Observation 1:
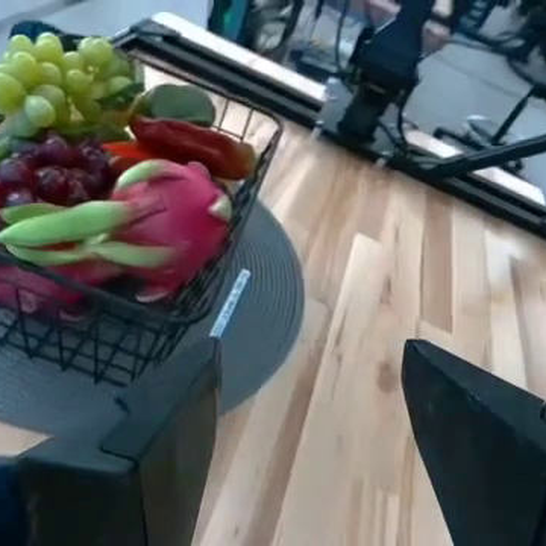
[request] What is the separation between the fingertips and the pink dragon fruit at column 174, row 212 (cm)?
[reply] 22.8 centimeters
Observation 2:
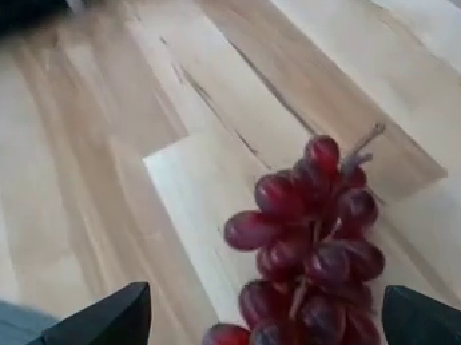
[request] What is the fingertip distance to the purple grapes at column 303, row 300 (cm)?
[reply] 5.1 centimeters
